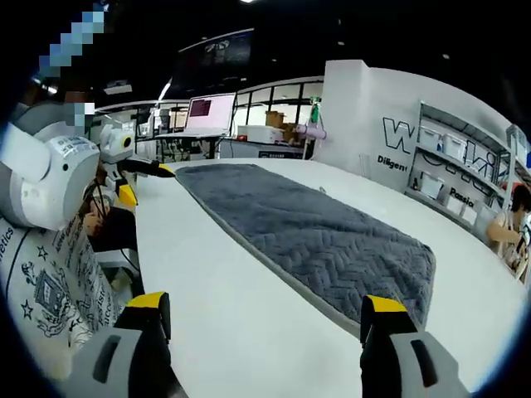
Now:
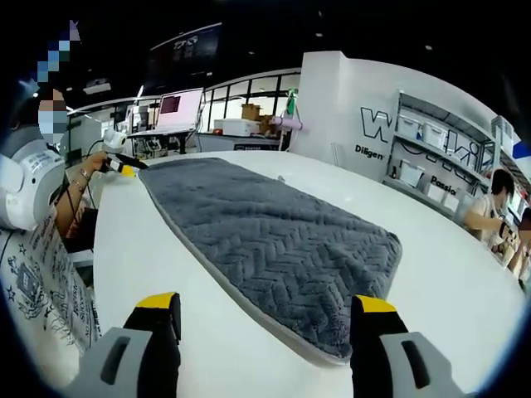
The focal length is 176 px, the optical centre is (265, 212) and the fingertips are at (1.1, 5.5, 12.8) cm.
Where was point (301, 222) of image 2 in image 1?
[354, 234]
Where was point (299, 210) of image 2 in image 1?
[351, 222]
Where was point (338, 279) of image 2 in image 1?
[395, 286]
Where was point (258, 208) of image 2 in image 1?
[314, 219]
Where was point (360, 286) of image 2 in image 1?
[412, 291]
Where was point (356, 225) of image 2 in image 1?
[398, 238]
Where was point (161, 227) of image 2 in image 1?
[217, 234]
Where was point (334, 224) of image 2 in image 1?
[381, 236]
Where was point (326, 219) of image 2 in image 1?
[374, 231]
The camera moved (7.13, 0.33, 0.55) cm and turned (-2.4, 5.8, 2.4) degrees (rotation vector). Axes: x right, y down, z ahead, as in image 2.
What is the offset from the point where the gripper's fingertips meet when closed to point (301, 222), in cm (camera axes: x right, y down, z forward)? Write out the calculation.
Match in image 1: (354, 234)
Lens distortion: too large to triangulate
Estimated depth ≈ 29.0 cm
Right of the camera = (x - centre x) * depth / focal length = (301 - 265) * 29.0 / 176 = 5.9 cm
Down from the camera = (y - centre y) * depth / focal length = (222 - 212) * 29.0 / 176 = 1.6 cm
From the fingertips = (right, down, depth) - fingertips = (5.9, 1.6, 29.0) - (1.1, 5.5, 12.8) = (4.8, -3.9, 16.2) cm
Is that point where the fingertips would close? no
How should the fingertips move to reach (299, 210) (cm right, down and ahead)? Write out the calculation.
Match in image 1: (351, 222)
Lens distortion: too large to triangulate
Estimated depth ≈ 32.7 cm
Right of the camera = (x - centre x) * depth / focal length = (299 - 265) * 32.7 / 176 = 6.3 cm
Down from the camera = (y - centre y) * depth / focal length = (210 - 212) * 32.7 / 176 = -0.4 cm
From the fingertips = (right, down, depth) - fingertips = (6.3, -0.4, 32.7) - (1.1, 5.5, 12.8) = (5.2, -5.9, 19.9) cm
Is that point where the fingertips would close? no
